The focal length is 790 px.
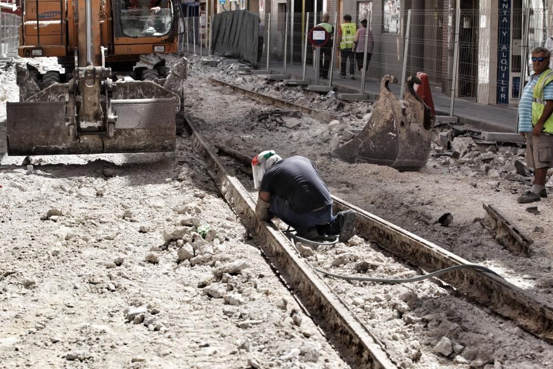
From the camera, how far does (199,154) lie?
1305 centimetres

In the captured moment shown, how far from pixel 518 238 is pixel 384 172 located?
4255 mm

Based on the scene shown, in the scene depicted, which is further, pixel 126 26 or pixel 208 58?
pixel 208 58

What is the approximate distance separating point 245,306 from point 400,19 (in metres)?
14.9

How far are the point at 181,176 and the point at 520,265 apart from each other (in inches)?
201

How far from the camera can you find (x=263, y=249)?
25.2ft

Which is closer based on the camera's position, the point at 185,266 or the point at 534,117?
the point at 185,266

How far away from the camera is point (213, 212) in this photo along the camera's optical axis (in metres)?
9.05

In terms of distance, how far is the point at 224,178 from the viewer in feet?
34.7

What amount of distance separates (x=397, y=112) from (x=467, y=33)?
5.25m

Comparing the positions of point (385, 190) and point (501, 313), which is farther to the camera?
point (385, 190)

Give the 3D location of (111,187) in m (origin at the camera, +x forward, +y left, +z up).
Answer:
(10.48, 2.20, -0.04)

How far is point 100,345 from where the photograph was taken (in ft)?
17.1

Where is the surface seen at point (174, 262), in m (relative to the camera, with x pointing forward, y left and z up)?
(7.18, 0.93, -0.71)

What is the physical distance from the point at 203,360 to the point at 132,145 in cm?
709

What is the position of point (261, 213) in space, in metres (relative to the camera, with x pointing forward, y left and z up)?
(8.08, 0.16, -0.30)

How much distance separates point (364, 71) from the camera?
19.9 meters

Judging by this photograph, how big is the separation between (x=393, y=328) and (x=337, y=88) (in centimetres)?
1704

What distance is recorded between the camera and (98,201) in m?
9.61

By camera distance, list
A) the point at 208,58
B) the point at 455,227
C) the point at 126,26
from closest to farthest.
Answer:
the point at 455,227 → the point at 126,26 → the point at 208,58

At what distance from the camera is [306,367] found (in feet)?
15.7

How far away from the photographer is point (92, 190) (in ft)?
33.6

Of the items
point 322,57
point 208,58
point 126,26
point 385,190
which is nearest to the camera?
point 385,190
